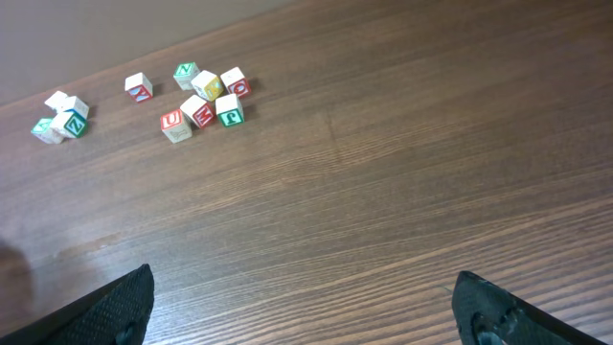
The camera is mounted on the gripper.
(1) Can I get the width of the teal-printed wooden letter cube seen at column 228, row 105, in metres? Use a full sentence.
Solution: Edge to edge, the teal-printed wooden letter cube seen at column 228, row 105 spans 0.034 metres.
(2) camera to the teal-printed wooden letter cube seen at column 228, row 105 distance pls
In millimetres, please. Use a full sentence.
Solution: The estimated depth of the teal-printed wooden letter cube seen at column 228, row 105 from the camera is 425 millimetres.
